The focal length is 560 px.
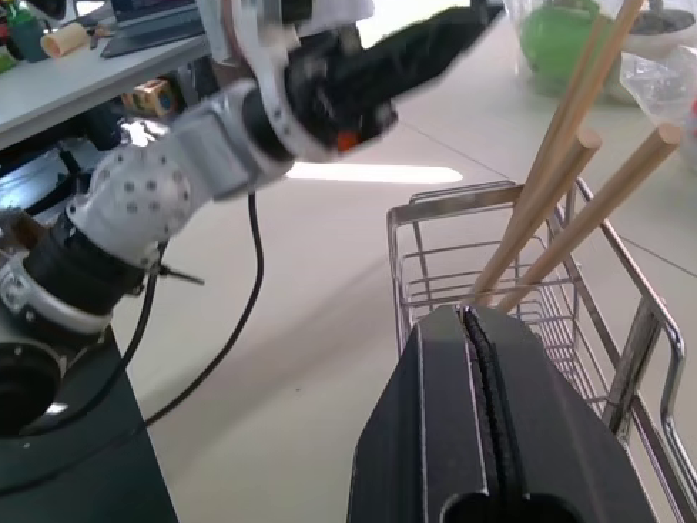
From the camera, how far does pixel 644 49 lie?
0.581 metres

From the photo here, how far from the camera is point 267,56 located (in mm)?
285

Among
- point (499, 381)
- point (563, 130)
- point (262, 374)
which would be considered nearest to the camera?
point (499, 381)

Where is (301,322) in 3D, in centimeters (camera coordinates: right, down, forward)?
(-3.6, 4.9, 45.0)

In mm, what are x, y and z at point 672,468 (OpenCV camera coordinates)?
(98, 63, 162)

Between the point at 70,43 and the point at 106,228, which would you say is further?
the point at 70,43

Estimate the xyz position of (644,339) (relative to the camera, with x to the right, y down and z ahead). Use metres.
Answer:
(0.098, 0.026, 0.178)

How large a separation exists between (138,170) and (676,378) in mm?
272

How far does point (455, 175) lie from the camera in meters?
0.585

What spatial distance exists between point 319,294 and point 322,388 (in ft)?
0.322

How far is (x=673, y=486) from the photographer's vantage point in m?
0.160

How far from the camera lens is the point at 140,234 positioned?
0.319 meters

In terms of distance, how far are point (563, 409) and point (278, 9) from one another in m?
0.260

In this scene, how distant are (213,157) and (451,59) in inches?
5.44

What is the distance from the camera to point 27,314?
1.048 ft

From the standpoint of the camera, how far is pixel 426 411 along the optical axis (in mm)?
64

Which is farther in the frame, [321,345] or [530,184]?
[321,345]

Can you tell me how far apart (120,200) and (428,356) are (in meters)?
0.276

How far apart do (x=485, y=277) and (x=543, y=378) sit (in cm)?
22.8

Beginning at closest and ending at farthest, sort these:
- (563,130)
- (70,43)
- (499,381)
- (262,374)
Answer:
(499,381) → (563,130) → (262,374) → (70,43)

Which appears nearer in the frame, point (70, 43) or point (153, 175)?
point (153, 175)

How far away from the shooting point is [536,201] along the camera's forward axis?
0.267 m

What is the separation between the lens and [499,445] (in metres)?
0.061
